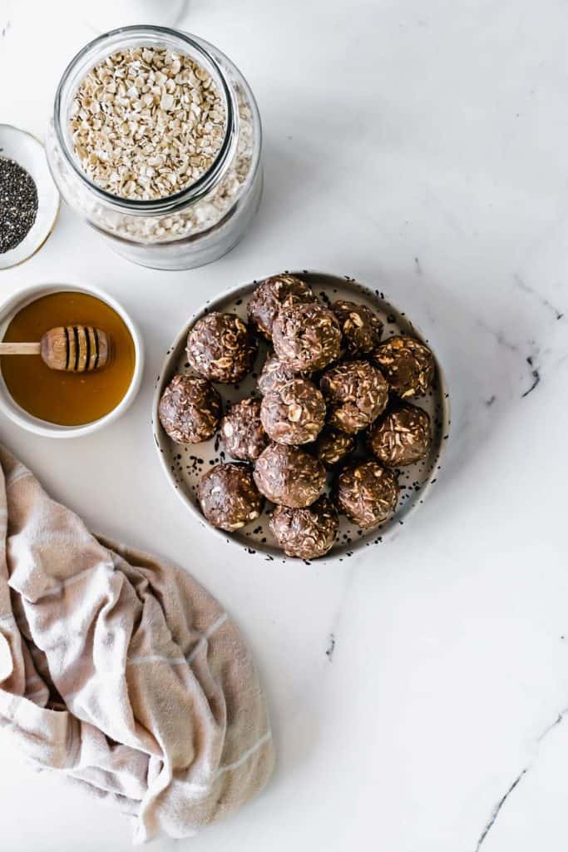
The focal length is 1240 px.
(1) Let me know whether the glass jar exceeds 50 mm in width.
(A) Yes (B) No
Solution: (A)
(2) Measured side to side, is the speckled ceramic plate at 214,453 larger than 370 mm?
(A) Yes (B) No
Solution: (B)
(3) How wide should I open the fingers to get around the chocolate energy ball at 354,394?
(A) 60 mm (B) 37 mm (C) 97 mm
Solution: (B)
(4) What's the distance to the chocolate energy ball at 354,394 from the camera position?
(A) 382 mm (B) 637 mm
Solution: (B)
